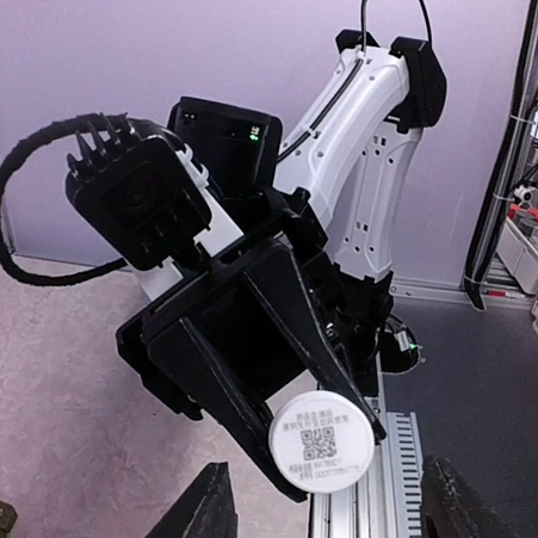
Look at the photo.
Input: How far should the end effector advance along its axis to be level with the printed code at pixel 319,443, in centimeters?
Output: 0.6 centimeters
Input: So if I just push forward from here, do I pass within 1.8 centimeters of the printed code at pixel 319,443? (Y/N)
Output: Y
